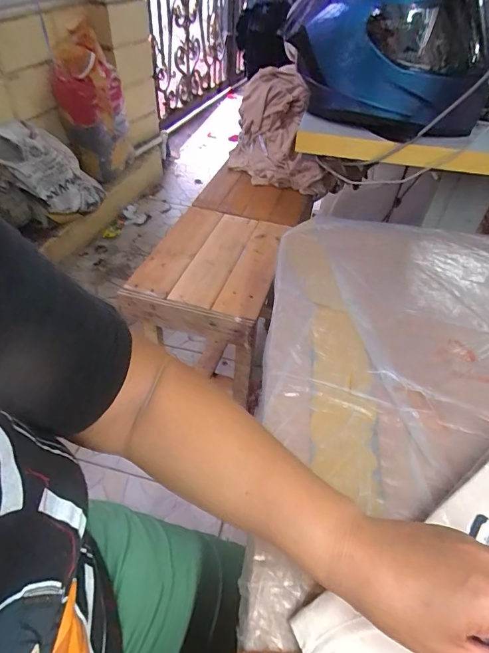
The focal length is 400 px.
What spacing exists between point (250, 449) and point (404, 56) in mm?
699

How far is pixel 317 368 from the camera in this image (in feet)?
1.483

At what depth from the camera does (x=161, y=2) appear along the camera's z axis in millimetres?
2059

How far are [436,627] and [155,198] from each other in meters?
1.965

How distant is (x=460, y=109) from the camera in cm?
61.6

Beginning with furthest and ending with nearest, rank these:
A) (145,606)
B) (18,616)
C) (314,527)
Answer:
(145,606) → (314,527) → (18,616)

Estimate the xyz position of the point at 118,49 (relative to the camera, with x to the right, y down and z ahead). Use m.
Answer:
(-0.548, -1.204, 1.720)

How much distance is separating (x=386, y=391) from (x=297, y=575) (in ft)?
0.681

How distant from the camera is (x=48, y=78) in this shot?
56.86 inches

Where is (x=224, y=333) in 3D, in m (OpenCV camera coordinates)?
(-0.040, 0.014, 0.812)

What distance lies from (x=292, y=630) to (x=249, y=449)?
0.425 feet

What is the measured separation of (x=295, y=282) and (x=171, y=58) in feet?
7.545

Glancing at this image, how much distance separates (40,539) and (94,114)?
5.575 ft

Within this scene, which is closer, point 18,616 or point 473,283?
point 18,616

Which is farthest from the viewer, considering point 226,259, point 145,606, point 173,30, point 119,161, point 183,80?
point 183,80

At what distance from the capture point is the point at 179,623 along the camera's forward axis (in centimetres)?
40.5

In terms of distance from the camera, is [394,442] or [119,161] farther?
[119,161]

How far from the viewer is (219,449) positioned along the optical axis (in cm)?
27.3

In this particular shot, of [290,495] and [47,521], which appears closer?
[47,521]

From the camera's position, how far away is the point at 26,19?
1.227m

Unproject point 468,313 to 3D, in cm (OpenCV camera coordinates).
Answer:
(30.1, -1.7, 53.2)

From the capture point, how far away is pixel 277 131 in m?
1.104

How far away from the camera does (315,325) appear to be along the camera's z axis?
0.503 m
